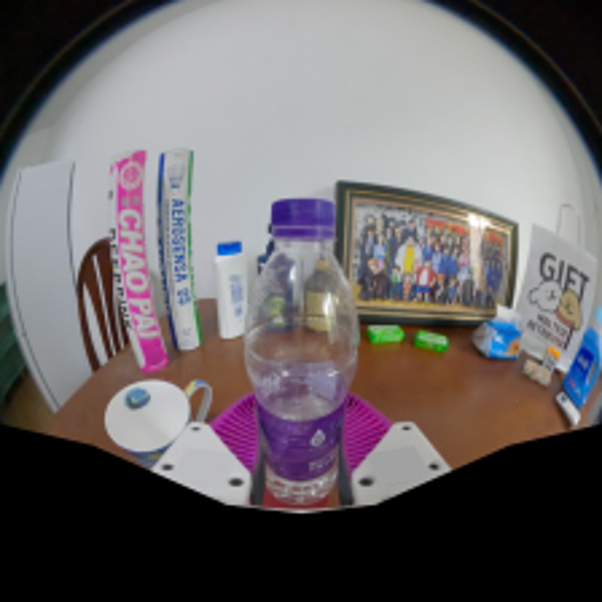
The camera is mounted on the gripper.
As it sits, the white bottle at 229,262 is 19 cm tall.
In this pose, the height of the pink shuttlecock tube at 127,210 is 36 cm.
